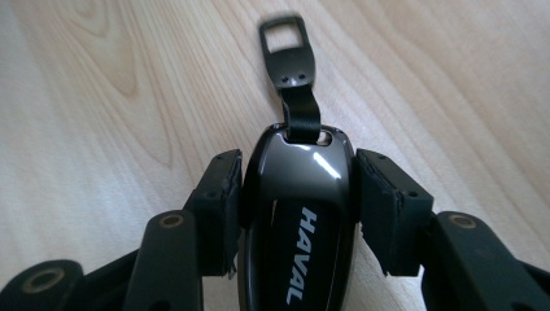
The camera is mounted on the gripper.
(1) Give me the range from the camera to the glossy black car key fob at pixel (300, 220). I need it in inches. Answer in JSON.
Solution: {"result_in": 3.4}
(2) What's the distance from my viewpoint to pixel (174, 241)? I need it in inches. Answer in JSON.
Solution: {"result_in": 2.4}
(3) Checking: how far is pixel (302, 288) from my camera right now? I need it in inches. Answer in JSON.
Solution: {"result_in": 3.3}
(4) Pixel (212, 184) and pixel (244, 165): how much farther off is the second one? I need it in inches. Answer in JSON.
Solution: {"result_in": 1.8}
